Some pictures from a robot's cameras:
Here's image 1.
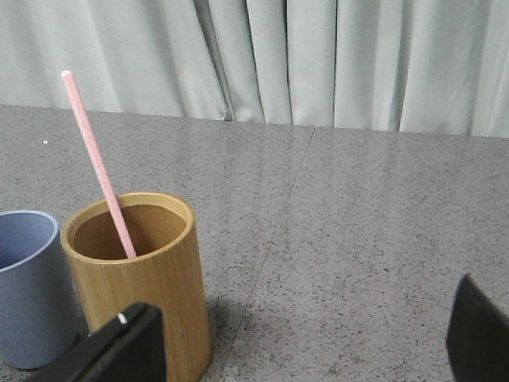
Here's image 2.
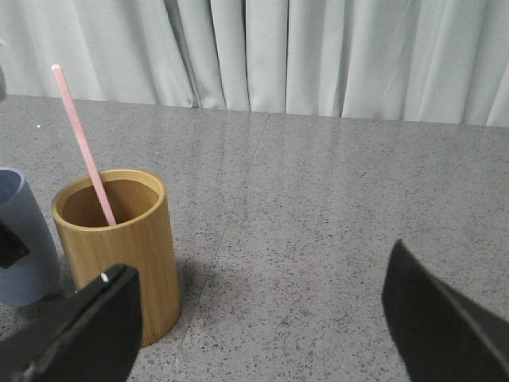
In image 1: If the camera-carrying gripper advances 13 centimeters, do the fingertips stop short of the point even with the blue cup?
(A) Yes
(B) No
A
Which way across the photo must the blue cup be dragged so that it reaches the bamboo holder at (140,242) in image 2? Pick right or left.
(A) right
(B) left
A
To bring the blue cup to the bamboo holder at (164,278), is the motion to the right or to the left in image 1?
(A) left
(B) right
B
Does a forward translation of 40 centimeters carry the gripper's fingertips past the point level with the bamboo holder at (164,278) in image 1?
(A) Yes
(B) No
A
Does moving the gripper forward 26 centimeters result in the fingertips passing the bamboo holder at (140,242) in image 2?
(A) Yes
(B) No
A
